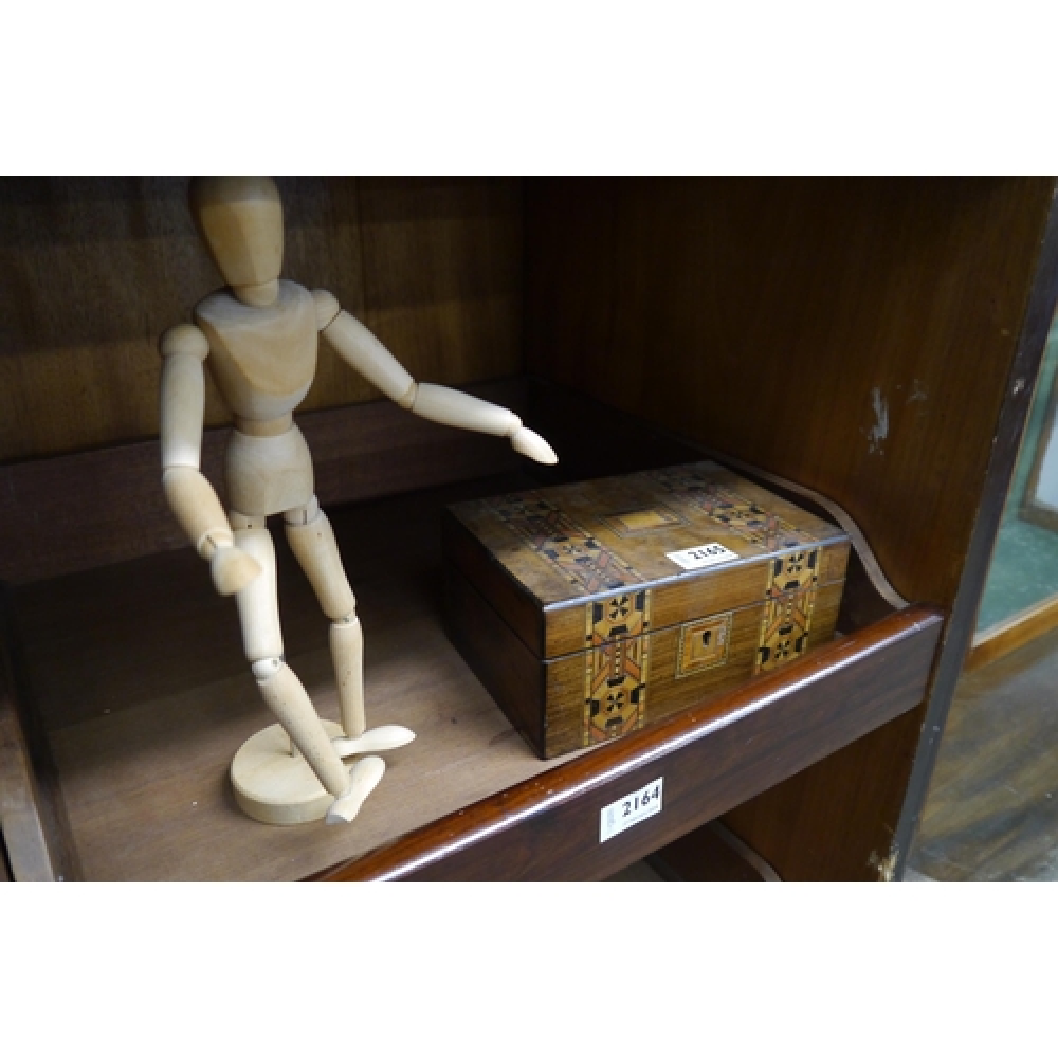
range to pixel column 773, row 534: 938 millimetres.
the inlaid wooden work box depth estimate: 857 millimetres.
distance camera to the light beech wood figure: 754 millimetres.
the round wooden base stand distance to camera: 826 millimetres.
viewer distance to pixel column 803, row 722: 889 millimetres.
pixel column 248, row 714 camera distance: 918 millimetres.
